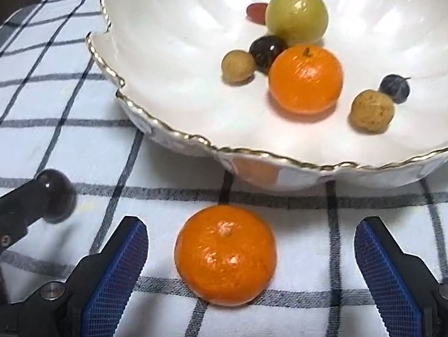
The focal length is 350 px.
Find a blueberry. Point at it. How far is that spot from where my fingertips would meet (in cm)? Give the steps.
Where the fingertips would meet: pixel (254, 220), depth ~ 12.9 cm
Blueberry: pixel (266, 50), depth ~ 23.5 cm
Ahead = object depth - fingertip depth = 23.5 - 12.9 = 10.6 cm
Right of the fingertips ~ 0.9 cm
Down from the fingertips ~ -8.7 cm
Distance = sqrt(ahead**2 + right**2 + down**2) = sqrt(10.6**2 + 0.9**2 + (-8.7)**2) = 13.7 cm
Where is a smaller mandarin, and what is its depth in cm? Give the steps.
Location: (303, 76)
Edges: (268, 80), (343, 80)
Span in pixels = 343 - 268 = 75 px
Actual span ~ 4.5 cm
Distance = focal length * actual span / span in pixels = 350 * 4.5 / 75 = 21.0 cm
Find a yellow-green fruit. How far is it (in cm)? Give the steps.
Location: (297, 14)
Edges: (270, 0), (324, 32)
Span in pixels = sqrt((324 - 270)**2 + (32 - 0)**2) = 63 px
Actual span ~ 4.6 cm
Distance = focal length * actual span / span in pixels = 350 * 4.6 / 63 = 25.6 cm
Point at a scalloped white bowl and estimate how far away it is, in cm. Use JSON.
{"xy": [394, 20], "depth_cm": 28.0}
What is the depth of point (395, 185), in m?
0.147
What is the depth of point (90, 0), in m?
0.352
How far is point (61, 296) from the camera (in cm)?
7.1
